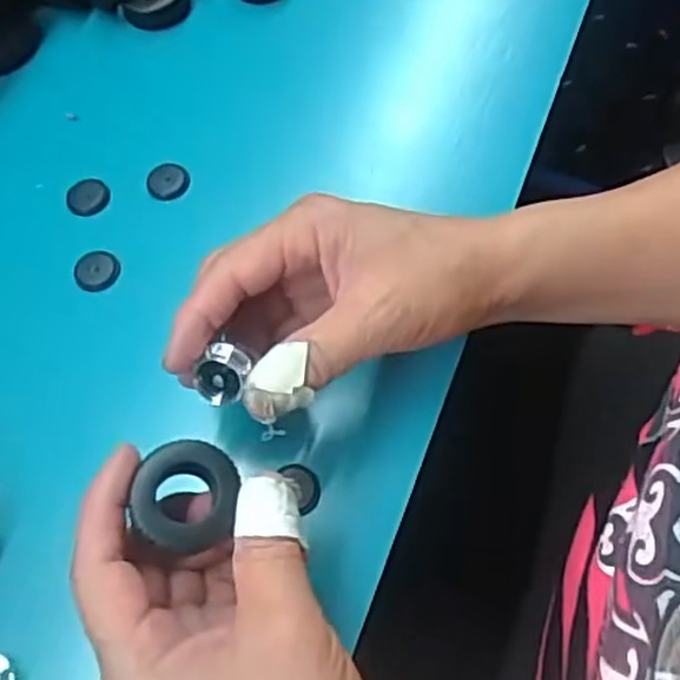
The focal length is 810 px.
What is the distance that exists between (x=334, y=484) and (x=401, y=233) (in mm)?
116

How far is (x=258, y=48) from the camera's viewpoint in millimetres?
452

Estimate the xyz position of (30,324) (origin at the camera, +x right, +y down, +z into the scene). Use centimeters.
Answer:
(-14.9, -0.8, 39.9)

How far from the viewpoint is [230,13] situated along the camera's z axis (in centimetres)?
47.1

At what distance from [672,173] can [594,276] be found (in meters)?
0.061

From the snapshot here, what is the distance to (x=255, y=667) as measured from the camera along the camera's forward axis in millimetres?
251

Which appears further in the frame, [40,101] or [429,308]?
[40,101]

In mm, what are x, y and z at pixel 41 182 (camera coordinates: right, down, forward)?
(-157, -83, 431)

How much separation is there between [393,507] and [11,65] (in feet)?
1.089

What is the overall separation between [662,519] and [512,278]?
10.8 cm

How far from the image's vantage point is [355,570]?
337mm

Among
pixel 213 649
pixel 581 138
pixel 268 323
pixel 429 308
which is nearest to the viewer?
pixel 213 649

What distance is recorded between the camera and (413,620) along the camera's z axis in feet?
1.715

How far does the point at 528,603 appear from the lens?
520mm

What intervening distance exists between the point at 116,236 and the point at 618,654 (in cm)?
29.2

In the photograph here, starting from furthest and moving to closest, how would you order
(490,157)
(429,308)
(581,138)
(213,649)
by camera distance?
1. (581,138)
2. (490,157)
3. (429,308)
4. (213,649)

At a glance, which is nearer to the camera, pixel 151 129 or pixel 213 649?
pixel 213 649

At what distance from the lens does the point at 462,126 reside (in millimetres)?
433

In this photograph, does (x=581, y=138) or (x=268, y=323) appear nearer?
(x=268, y=323)

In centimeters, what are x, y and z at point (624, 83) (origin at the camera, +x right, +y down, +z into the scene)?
(26.6, -24.1, 74.3)

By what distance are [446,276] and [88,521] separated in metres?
0.154

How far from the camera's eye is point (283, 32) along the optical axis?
453 mm

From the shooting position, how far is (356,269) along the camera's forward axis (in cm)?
30.7
